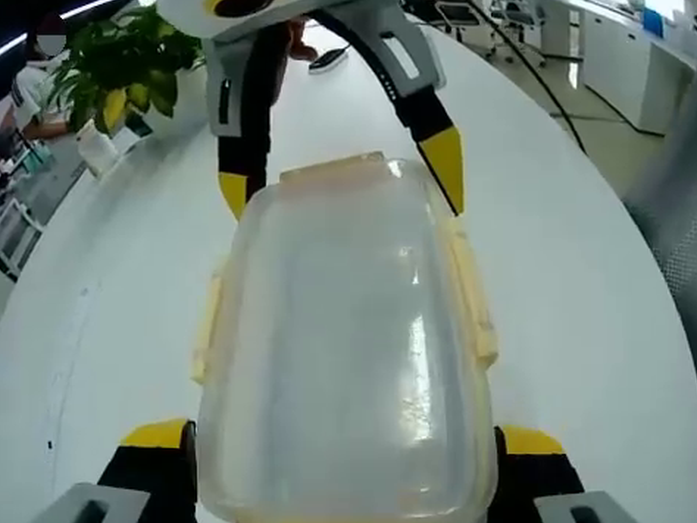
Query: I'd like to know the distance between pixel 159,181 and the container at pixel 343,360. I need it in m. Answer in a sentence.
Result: The real-world distance between pixel 159,181 and the container at pixel 343,360 is approximately 0.458 m.
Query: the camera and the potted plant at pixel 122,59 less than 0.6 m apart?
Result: yes
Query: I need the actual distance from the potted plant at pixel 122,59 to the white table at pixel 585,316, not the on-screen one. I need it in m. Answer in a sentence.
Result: The distance of the potted plant at pixel 122,59 from the white table at pixel 585,316 is about 0.648 m.
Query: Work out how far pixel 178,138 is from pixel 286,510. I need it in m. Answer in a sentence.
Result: The 3D distance between pixel 178,138 and pixel 286,510 comes to 0.632 m.
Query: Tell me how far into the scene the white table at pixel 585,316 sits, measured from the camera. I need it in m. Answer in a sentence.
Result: From the lens, the white table at pixel 585,316 is about 0.152 m away.
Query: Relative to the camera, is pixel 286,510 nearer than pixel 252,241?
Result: yes
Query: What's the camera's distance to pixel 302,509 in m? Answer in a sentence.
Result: Along the camera's viewing axis, pixel 302,509 is 0.072 m out.
